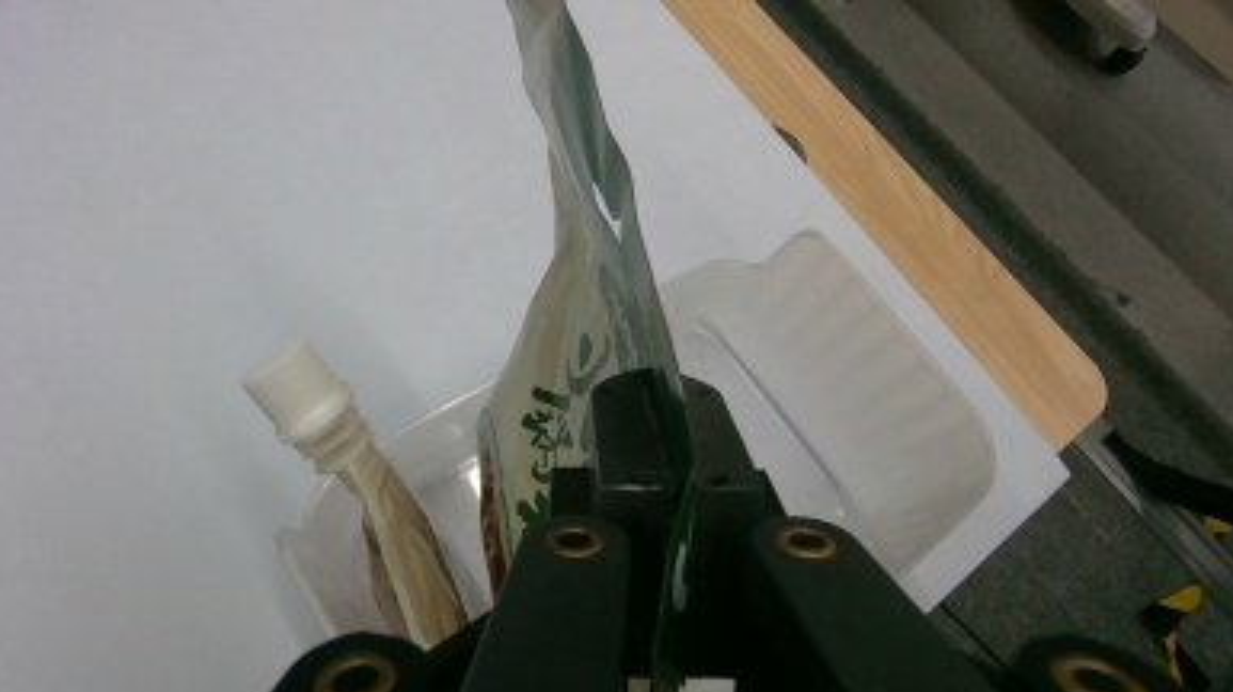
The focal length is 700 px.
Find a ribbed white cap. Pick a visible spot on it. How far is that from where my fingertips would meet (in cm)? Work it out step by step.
Where the fingertips would meet: at (646, 424), depth ≈ 11.2 cm
Ribbed white cap: at (296, 392), depth ≈ 14.8 cm
Ahead = object depth - fingertip depth = 14.8 - 11.2 = 3.6 cm
Right of the fingertips ≈ -7.1 cm
Down from the fingertips ≈ -0.5 cm
Straight-line distance = √(ahead² + right² + down²) = √(3.6² + (-7.1)² + (-0.5)²) = 8.0 cm
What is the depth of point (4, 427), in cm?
28.5
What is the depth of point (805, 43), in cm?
138.2
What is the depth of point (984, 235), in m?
1.266
